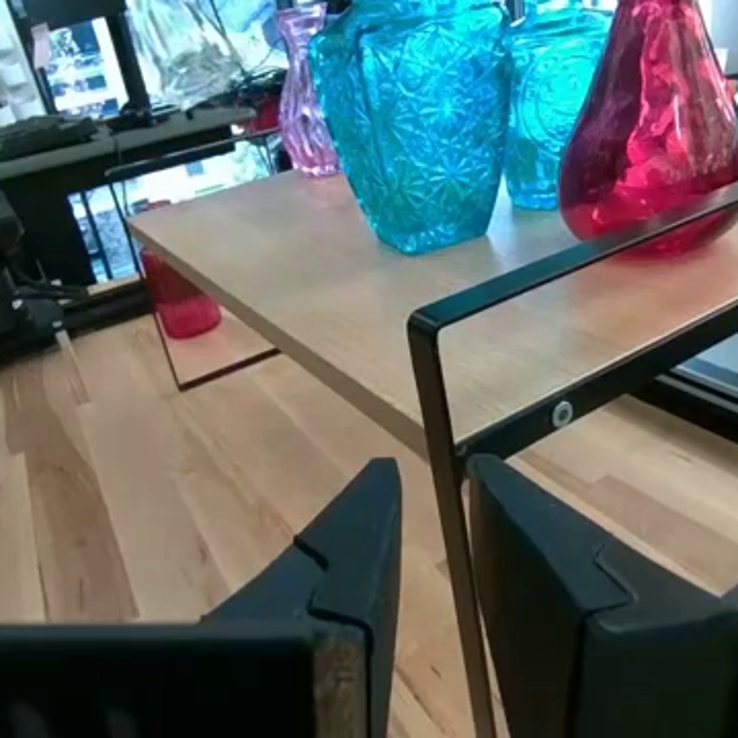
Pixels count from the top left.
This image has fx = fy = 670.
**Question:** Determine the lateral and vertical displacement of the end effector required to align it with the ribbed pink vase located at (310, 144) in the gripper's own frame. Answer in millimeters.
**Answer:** left by 56, up by 39

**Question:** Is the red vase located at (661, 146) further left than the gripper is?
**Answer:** no

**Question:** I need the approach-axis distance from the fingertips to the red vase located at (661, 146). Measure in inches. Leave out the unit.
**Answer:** 5.7

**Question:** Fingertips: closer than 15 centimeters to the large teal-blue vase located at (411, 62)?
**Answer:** no

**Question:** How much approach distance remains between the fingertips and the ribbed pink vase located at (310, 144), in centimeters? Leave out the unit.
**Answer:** 40.6

